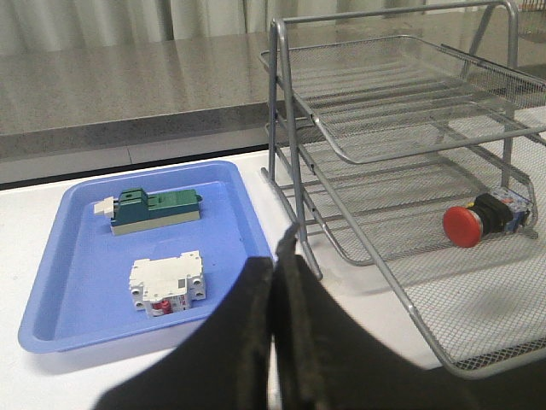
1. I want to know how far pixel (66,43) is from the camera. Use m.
~1.168 metres
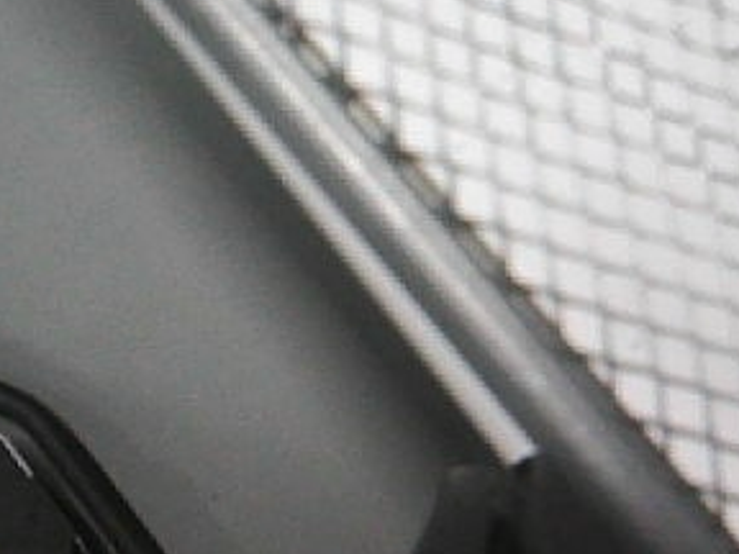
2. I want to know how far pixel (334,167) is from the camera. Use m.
~0.157 metres
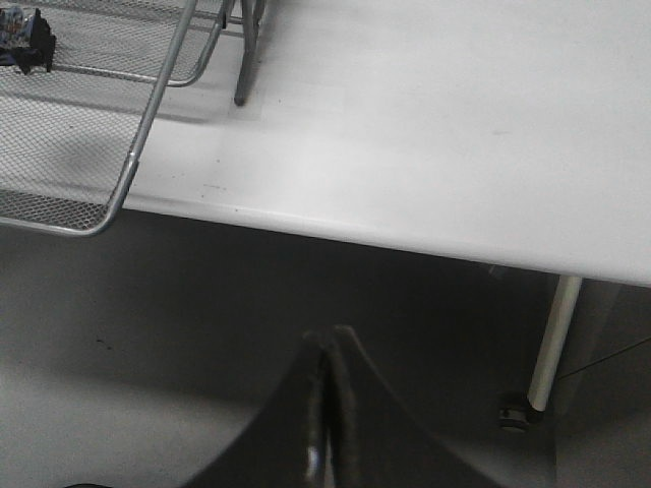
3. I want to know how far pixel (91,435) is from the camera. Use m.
~1.017 metres
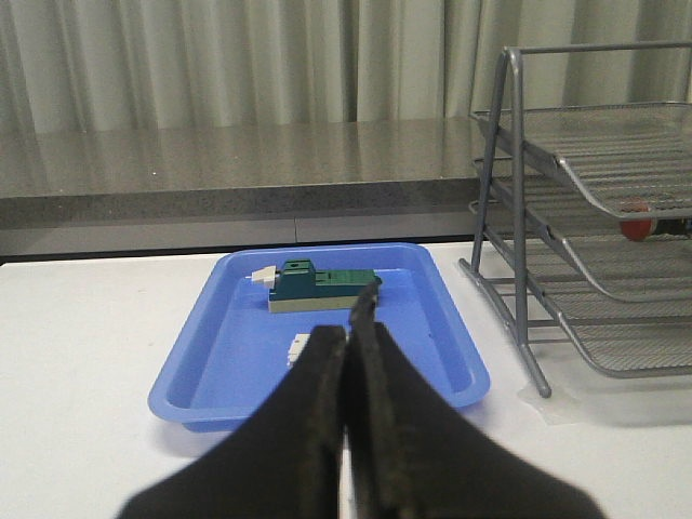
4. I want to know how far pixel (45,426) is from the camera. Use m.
~0.425 metres
